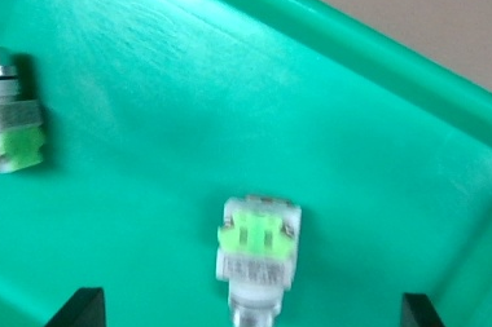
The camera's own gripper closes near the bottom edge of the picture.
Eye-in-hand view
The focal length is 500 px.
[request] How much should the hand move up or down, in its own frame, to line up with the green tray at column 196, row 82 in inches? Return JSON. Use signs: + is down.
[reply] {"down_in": -3.1}
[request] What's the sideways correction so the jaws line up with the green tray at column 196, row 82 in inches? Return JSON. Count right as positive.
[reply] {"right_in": -1.4}
